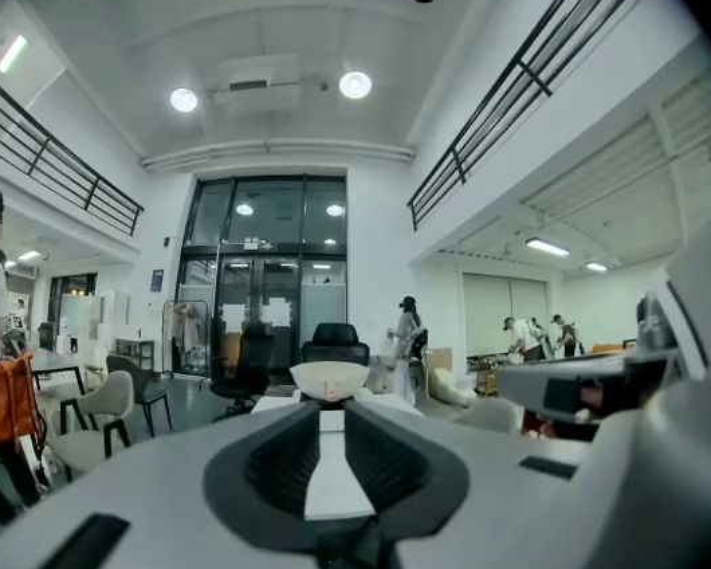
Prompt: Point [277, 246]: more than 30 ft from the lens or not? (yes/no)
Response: no

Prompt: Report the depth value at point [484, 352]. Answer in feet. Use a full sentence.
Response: Looking through the camera, point [484, 352] is about 12.1 ft away.

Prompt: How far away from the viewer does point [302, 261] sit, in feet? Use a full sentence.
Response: From where the picture was taken, point [302, 261] is about 12.0 ft away.

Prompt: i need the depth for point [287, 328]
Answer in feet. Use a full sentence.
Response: Along the camera's viewing axis, point [287, 328] is 11.0 ft out.

